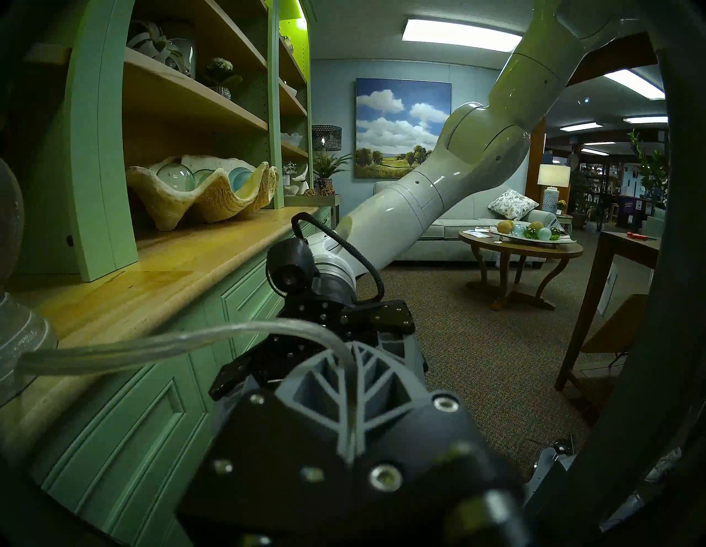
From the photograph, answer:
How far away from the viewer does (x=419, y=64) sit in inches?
114.16

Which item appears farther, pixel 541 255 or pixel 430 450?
pixel 541 255

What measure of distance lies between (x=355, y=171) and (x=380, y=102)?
864 mm

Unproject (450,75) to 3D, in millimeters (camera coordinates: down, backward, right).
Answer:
(-2447, -2945, 1201)

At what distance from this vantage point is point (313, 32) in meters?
2.29

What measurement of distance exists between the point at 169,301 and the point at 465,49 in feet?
12.18

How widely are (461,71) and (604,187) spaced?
12.229 ft

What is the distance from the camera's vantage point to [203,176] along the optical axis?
67.9 centimetres

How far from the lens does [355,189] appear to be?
10.976 feet

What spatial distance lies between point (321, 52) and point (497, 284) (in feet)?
10.19

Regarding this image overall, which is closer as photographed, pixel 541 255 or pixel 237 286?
pixel 237 286

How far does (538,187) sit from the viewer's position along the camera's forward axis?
3.20m

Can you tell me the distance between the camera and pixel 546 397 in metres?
1.09

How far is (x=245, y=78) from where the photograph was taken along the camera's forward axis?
98.6cm

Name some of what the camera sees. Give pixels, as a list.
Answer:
- cable [154, 343]

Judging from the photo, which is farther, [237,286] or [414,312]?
[414,312]

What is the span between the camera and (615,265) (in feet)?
2.88

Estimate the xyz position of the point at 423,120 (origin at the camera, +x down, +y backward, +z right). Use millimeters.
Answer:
(-1881, -3098, 866)
